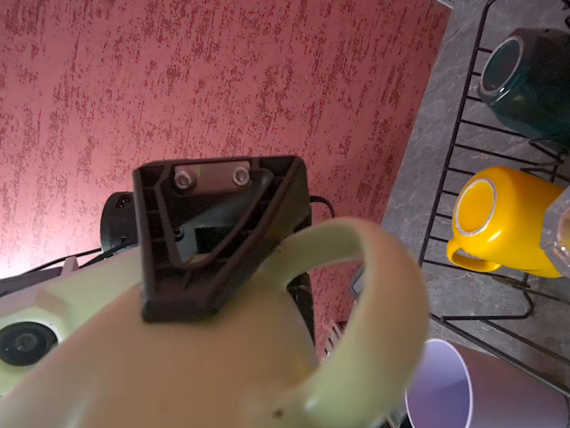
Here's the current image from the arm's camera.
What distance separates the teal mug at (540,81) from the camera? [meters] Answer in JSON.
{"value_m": 0.267}
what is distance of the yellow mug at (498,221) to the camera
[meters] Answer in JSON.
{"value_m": 0.270}
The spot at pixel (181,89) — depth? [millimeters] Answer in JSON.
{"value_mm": 678}
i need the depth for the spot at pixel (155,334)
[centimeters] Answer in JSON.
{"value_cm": 6.9}
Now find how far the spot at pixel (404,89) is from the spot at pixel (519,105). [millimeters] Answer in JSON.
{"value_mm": 497}
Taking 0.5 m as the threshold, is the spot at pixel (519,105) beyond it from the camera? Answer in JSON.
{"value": false}
